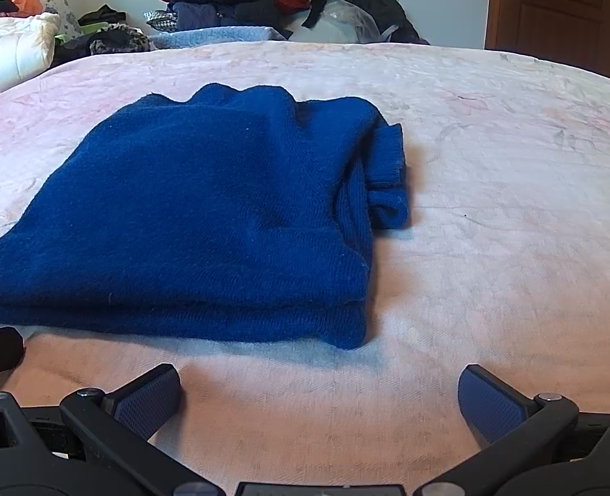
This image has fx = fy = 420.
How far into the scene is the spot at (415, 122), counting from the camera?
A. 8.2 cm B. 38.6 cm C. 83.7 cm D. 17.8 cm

B

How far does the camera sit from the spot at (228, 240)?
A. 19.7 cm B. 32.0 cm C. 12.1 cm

A

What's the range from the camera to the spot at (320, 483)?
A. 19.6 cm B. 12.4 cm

B

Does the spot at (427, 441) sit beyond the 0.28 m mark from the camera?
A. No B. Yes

A

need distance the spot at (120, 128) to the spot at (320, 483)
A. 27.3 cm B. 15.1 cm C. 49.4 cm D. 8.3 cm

A

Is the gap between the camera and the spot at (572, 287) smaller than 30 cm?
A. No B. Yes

B

